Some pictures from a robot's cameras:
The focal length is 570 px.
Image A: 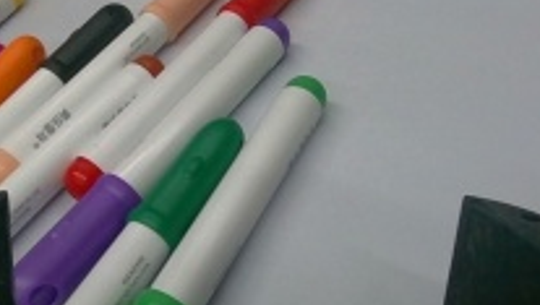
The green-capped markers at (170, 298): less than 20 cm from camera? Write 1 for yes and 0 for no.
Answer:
1
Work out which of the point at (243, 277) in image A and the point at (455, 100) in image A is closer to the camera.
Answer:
The point at (243, 277) in image A, it seems.
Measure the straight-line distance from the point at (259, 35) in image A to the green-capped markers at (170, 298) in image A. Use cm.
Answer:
Straight line: 10.8 cm.
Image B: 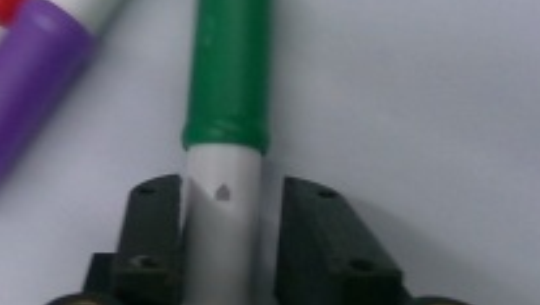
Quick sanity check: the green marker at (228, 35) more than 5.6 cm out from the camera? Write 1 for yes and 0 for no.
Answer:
1
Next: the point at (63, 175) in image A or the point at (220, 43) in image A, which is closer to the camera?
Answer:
It looks like the point at (63, 175) in image A is nearer.
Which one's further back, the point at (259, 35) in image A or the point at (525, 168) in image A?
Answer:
It's the point at (259, 35) in image A.
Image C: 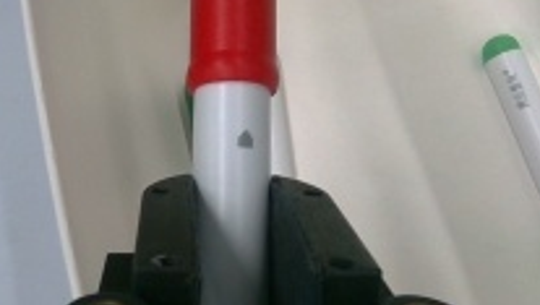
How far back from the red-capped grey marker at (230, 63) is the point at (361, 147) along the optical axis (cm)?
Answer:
16.3 cm farther.
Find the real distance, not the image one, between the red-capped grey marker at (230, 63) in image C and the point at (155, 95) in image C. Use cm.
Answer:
15.6 cm or so.
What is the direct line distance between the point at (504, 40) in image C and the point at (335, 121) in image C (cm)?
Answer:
7.6 cm or so.
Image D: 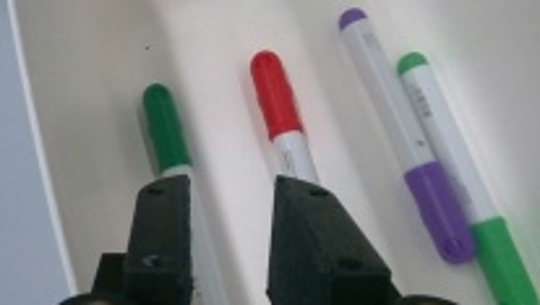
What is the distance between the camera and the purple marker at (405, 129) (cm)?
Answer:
Estimated at 29.1 cm.
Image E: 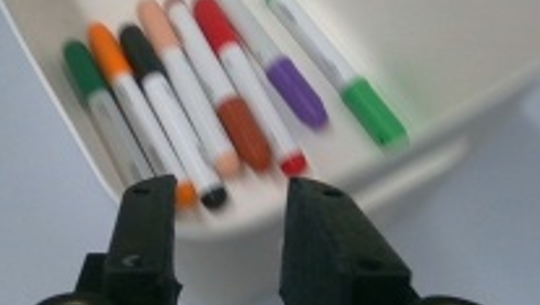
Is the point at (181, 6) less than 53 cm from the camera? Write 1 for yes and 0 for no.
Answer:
1
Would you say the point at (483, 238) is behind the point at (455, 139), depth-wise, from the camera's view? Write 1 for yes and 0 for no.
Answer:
1
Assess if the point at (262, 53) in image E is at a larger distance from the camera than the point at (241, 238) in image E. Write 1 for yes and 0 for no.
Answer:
1
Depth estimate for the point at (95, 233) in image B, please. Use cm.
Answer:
11.8 cm or so.
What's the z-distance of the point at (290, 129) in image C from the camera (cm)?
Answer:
It's roughly 26.5 cm from the lens.
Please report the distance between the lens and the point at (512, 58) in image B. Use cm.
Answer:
13.0 cm from the camera.
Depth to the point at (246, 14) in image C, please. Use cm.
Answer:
The point at (246, 14) in image C sits about 9.9 cm away.
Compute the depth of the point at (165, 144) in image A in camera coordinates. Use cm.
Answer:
Roughly 17.7 cm from the viewpoint.
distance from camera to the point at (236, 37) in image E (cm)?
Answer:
Estimated at 34.8 cm.
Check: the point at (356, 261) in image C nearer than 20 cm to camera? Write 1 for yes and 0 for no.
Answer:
1
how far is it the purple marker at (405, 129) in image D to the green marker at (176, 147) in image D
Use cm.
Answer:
roughly 11.2 cm
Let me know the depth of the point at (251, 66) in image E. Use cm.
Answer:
Maybe 33.9 cm.
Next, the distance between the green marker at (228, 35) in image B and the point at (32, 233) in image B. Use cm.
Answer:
About 5.9 cm, straight-line.
